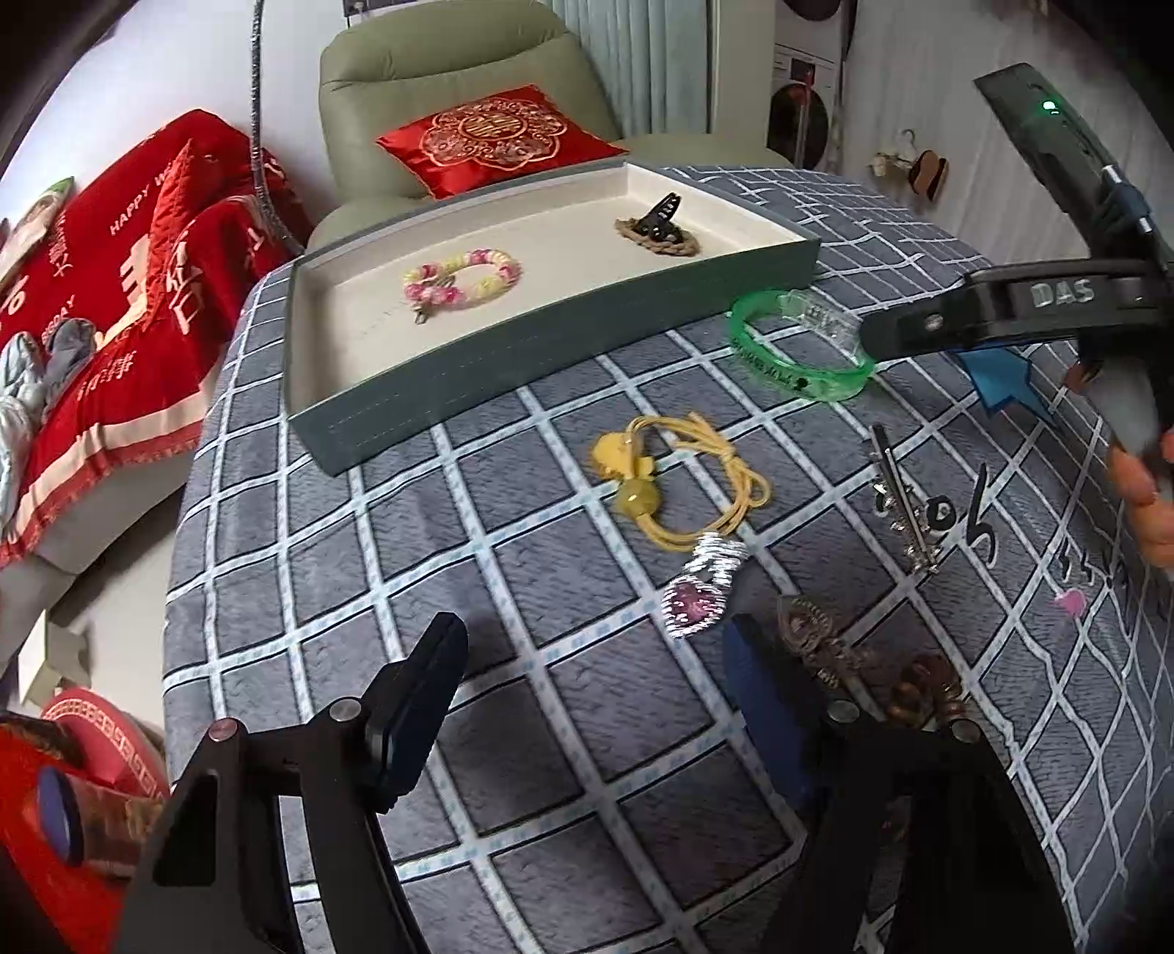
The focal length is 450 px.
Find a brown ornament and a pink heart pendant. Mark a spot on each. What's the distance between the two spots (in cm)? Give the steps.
Brown ornament: pixel (843, 652), depth: about 11.7 cm
Pink heart pendant: pixel (700, 587), depth: about 12.9 cm
Offset in the image plane: about 4.9 cm
Depth offset = 12.9 - 11.7 = 1.2 cm
Total distance = sqrt(offset in the image plane^2 + depth offset^2) = sqrt(4.9^2 + 1.2^2) = 5.0 cm
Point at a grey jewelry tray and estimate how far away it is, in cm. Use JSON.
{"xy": [439, 396], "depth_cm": 16.9}
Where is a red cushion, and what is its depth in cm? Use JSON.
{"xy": [499, 136], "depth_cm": 68.2}
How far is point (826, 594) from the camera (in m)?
0.129
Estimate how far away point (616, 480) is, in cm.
15.6
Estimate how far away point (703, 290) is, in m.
0.200
